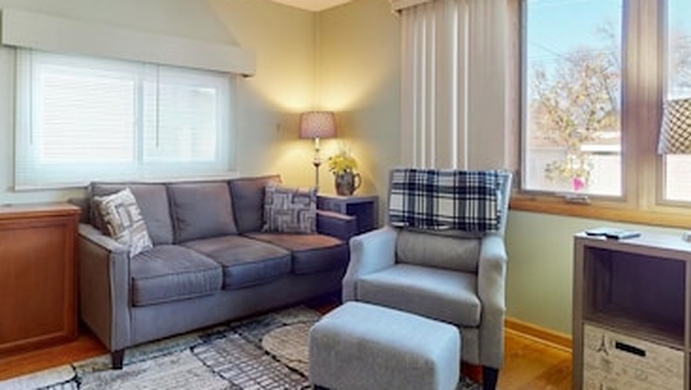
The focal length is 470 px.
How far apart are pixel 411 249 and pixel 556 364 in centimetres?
92

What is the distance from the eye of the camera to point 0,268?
7.30 ft

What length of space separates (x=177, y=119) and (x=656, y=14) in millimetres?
2980

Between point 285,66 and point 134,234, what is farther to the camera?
point 285,66

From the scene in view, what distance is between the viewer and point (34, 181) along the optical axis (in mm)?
2656

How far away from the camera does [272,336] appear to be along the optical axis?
287 cm

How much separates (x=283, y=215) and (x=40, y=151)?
173 cm

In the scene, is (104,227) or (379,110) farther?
(379,110)

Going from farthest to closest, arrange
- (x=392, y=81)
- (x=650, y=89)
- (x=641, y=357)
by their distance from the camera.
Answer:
(x=392, y=81), (x=650, y=89), (x=641, y=357)

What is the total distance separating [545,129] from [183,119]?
98.0 inches

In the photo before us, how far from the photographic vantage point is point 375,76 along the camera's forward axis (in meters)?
3.87

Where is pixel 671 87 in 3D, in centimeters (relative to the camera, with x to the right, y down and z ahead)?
(161, -57, 270)

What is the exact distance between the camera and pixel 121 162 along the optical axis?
3090mm

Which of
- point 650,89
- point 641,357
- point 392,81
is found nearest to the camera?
point 641,357

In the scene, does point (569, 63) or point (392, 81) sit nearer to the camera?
point (569, 63)

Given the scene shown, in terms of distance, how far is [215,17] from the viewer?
3524 millimetres

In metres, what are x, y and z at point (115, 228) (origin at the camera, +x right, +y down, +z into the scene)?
(-1.34, 0.20, 2.53)

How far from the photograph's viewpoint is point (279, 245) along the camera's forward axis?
10.2 feet

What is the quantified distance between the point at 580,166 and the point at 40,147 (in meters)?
3.32

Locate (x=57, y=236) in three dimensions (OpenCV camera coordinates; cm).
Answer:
(-164, 24, 243)

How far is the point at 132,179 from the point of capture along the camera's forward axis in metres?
3.16

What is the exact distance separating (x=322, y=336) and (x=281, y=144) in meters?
2.41

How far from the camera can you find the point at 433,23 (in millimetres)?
3400
